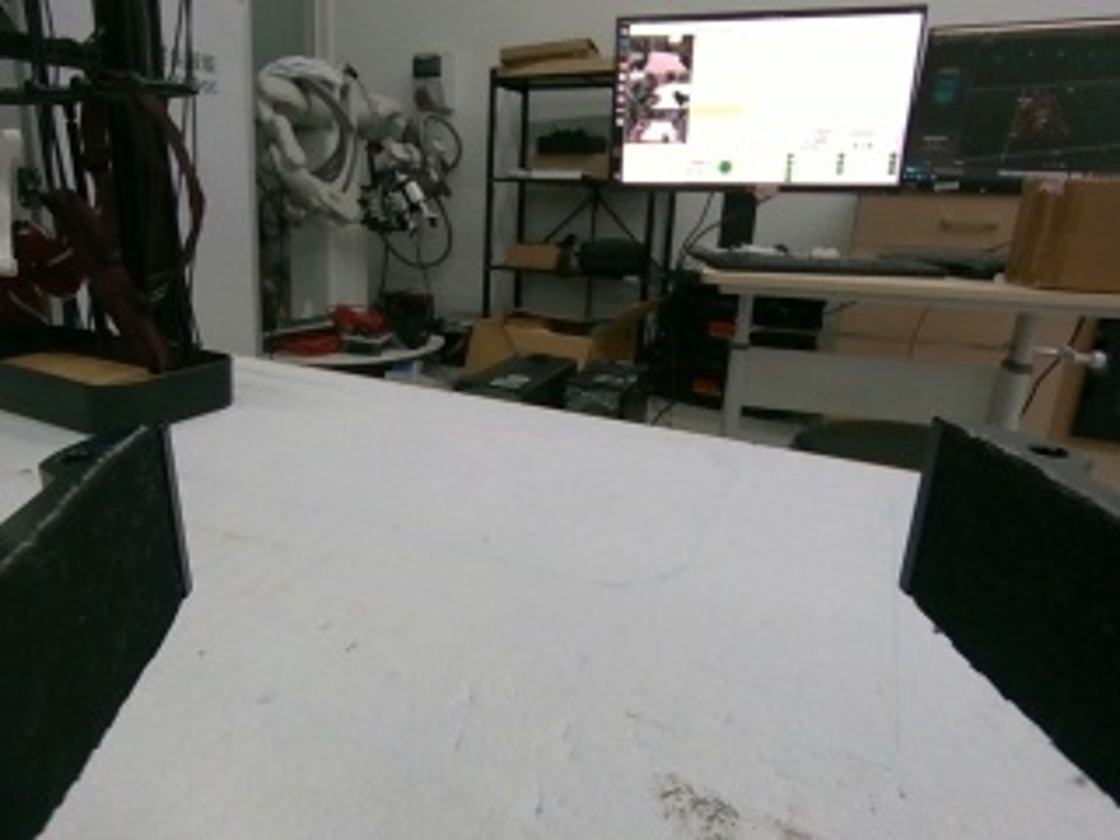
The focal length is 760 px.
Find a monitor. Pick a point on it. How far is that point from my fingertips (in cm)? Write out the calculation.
Where the fingertips would meet: at (521, 462), depth ≈ 11.2 cm
Monitor: at (764, 96), depth ≈ 158.6 cm
Forward = object depth - fingertip depth = 158.6 - 11.2 = 147.4 cm
Right of the fingertips ≈ 62.6 cm
Down from the fingertips ≈ -68.1 cm
Total distance = √(forward² + right² + down²) = √(147.4² + 62.6² + (-68.1)²) = 174.0 cm
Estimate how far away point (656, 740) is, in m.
0.196
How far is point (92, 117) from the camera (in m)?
0.454
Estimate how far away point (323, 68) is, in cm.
279.0
